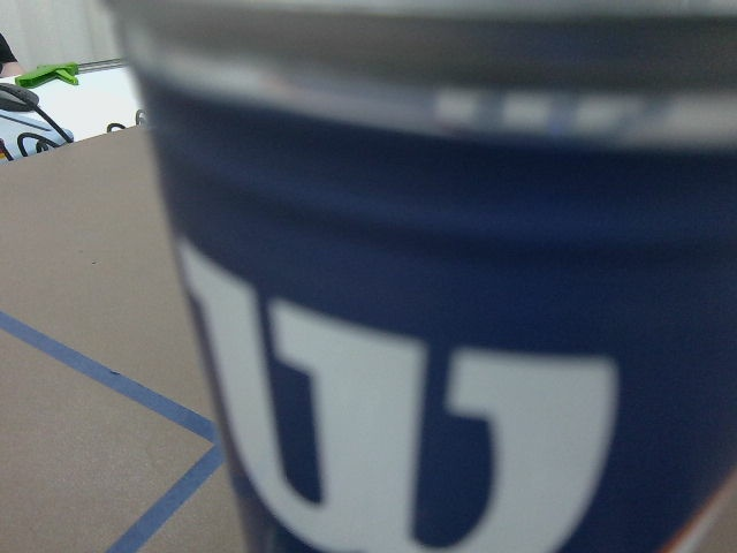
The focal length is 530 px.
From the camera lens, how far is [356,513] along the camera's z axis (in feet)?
0.457

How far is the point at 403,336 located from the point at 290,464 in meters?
0.050

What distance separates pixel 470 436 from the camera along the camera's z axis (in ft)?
0.434

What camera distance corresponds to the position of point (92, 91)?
108.9 cm

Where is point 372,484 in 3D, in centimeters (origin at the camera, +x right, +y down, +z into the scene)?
(0.1, 5.3, 13.7)

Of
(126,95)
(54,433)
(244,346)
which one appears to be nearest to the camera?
(244,346)

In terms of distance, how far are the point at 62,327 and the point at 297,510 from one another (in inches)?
9.45

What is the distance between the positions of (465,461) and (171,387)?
204 mm

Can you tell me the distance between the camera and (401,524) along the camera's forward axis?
5.33 inches

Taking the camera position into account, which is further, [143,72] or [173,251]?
[173,251]

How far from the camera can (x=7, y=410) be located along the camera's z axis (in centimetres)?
26.6

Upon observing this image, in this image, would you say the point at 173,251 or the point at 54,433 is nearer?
the point at 54,433

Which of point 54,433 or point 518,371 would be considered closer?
point 518,371

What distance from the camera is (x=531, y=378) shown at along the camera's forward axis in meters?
0.137

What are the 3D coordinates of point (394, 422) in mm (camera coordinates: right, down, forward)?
(6, 36, 135)

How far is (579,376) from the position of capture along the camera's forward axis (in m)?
0.141

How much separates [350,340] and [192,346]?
20.3 centimetres

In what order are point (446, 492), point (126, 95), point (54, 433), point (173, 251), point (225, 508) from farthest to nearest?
point (126, 95), point (173, 251), point (54, 433), point (225, 508), point (446, 492)

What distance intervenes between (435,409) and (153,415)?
0.191m

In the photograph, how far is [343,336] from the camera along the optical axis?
0.469 ft

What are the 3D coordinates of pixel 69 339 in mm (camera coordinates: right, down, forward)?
(-176, 36, 313)

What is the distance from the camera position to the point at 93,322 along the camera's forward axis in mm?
329

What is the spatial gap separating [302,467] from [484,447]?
5.0cm
